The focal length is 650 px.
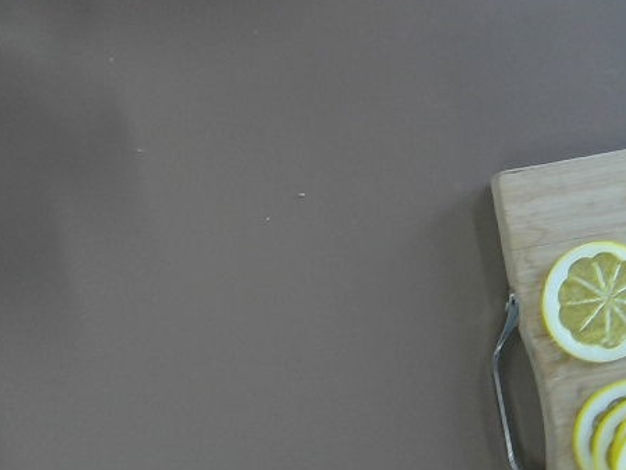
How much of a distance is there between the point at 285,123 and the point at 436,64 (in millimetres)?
88

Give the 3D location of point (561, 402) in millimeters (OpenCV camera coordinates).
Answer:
(123, 83, 318)

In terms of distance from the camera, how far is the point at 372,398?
337 mm

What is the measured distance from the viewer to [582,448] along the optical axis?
312 millimetres

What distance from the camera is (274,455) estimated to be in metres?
0.336

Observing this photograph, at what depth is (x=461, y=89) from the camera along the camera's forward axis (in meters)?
0.348

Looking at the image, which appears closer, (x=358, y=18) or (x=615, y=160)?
(x=615, y=160)

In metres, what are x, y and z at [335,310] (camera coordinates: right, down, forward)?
(0.012, 0.040, 0.341)

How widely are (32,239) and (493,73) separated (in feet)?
0.861

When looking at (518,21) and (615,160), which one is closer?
(615,160)

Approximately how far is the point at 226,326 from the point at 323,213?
0.258 ft

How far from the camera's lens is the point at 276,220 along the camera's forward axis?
0.345 meters

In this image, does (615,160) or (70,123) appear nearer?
(615,160)

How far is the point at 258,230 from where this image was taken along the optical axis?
1.132 ft

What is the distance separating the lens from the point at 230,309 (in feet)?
1.122

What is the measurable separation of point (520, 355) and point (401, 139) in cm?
13.0

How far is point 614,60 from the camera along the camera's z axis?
34.7 centimetres

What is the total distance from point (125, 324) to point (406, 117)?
185 mm

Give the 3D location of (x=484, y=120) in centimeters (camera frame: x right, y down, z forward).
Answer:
(9.3, -6.2, 34.6)

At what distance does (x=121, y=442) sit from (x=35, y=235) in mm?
118

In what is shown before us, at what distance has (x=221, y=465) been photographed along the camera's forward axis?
0.336 metres
